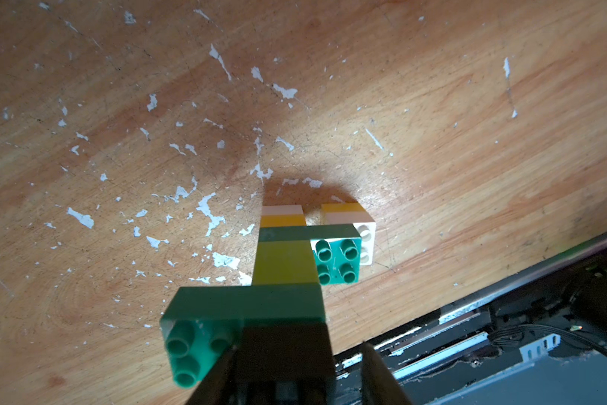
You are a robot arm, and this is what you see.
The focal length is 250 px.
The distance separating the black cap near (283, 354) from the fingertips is 1.8 cm.
